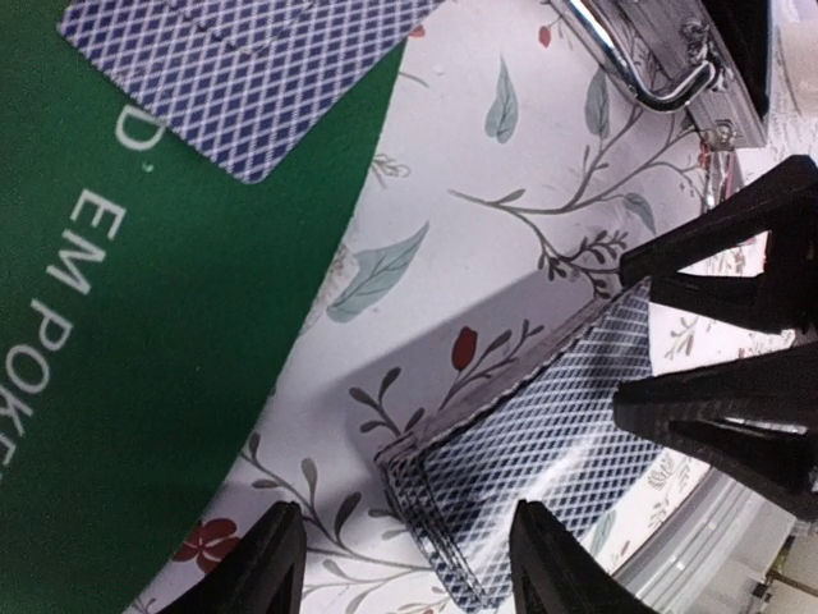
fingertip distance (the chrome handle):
15.5cm
